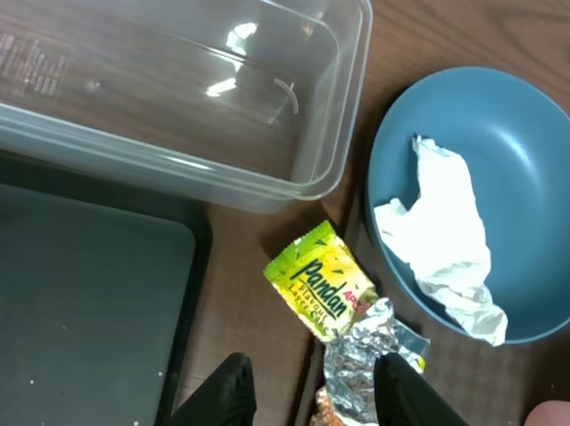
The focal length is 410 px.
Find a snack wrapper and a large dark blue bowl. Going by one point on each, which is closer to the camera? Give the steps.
Snack wrapper: at (315, 274), depth ≈ 27.2 cm
Large dark blue bowl: at (475, 108), depth ≈ 33.7 cm
Comparison: 27.2 < 33.7
Answer: snack wrapper
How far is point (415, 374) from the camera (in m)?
0.080
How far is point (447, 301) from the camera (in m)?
0.283
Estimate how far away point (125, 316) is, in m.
0.259
